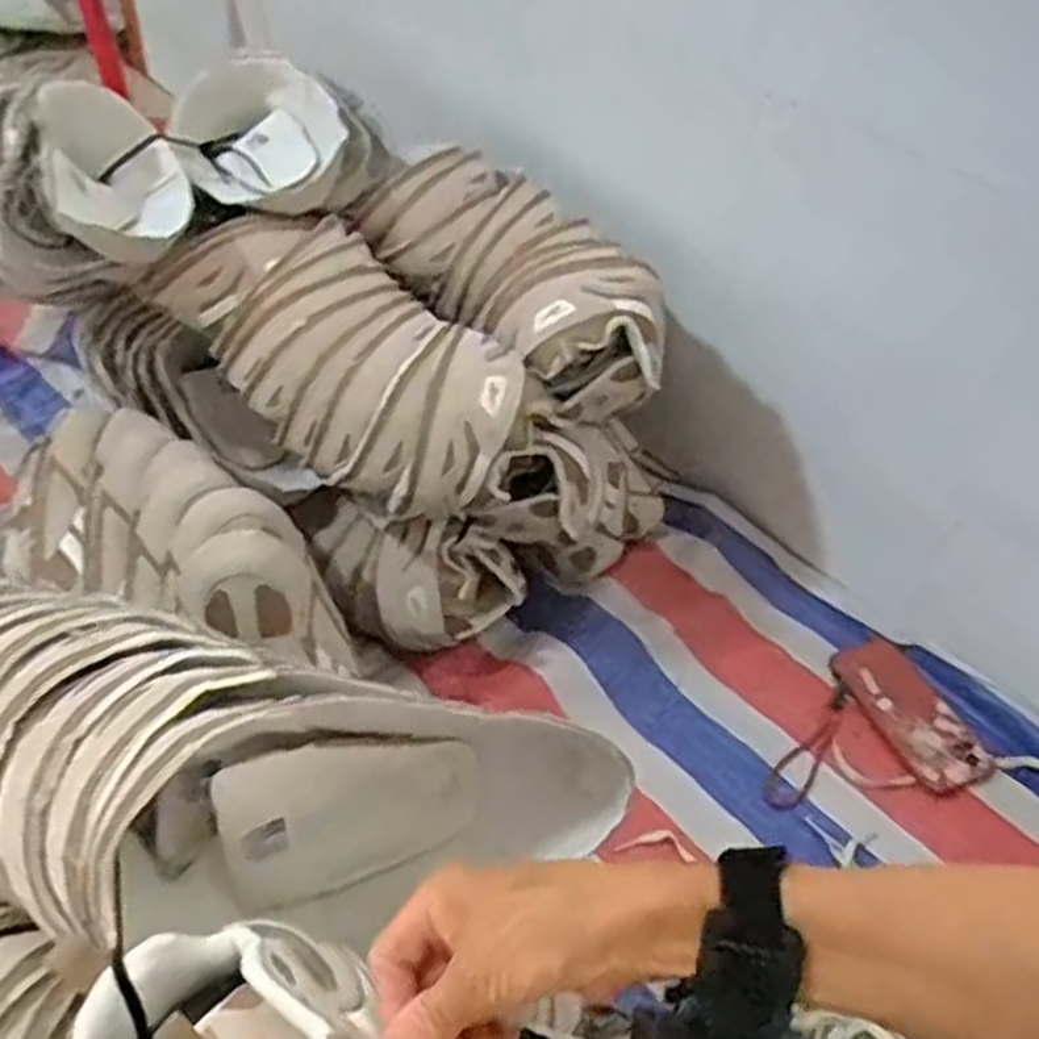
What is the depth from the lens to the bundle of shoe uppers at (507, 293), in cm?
91.7
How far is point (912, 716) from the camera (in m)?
0.92
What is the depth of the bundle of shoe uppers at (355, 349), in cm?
83.6
